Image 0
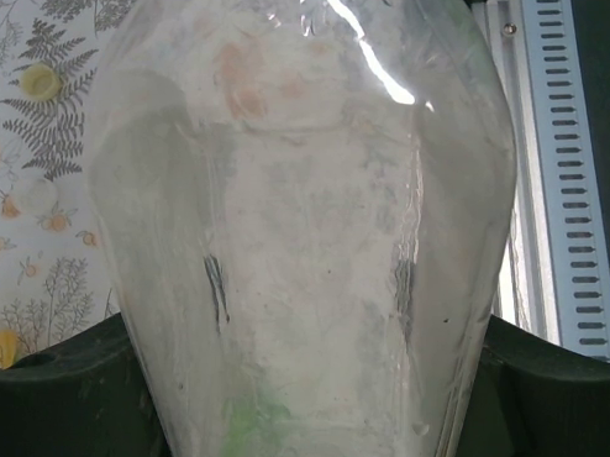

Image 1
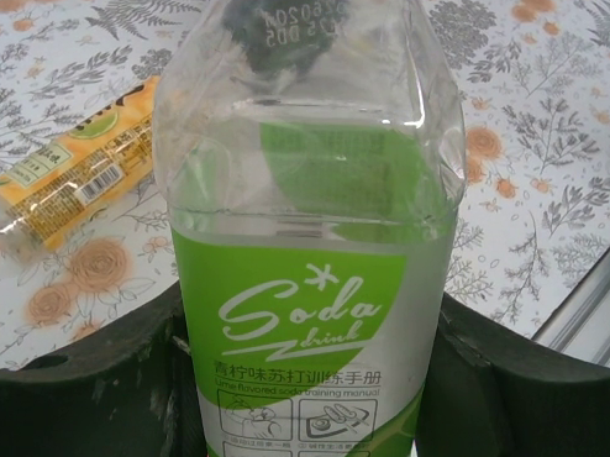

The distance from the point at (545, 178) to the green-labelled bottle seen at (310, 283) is four hundred fifty millimetres.
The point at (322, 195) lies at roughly seventy-five millimetres from the camera.
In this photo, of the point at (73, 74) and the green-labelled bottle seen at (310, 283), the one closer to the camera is the green-labelled bottle seen at (310, 283).
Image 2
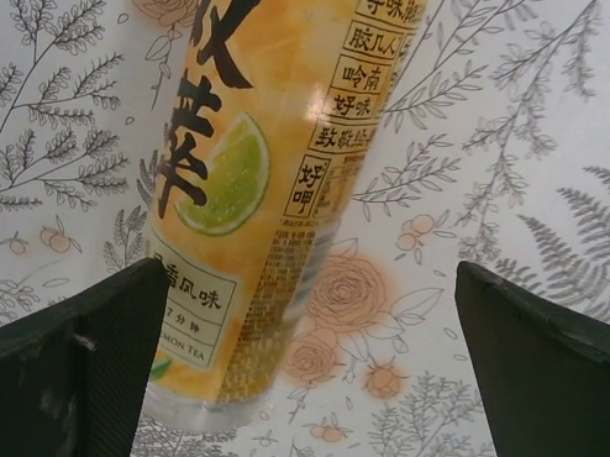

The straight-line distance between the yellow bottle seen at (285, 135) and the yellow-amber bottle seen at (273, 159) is eight millimetres.
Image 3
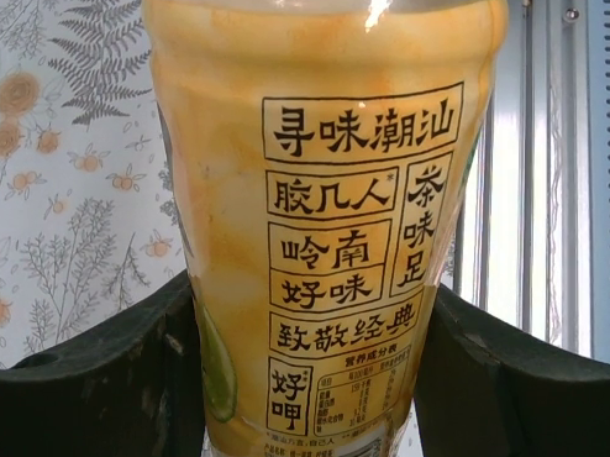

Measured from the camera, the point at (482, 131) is three hundred sixty-three millimetres away.
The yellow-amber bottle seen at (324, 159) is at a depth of sixty-five millimetres.
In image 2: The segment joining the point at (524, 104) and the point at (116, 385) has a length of one hundred sixty-four millimetres.
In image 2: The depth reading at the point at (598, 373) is seventy-one millimetres.
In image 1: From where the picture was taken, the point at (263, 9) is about seventy-nine millimetres away.
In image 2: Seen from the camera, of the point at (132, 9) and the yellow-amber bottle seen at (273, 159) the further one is the point at (132, 9).
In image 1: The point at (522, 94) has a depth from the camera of five hundred nineteen millimetres.
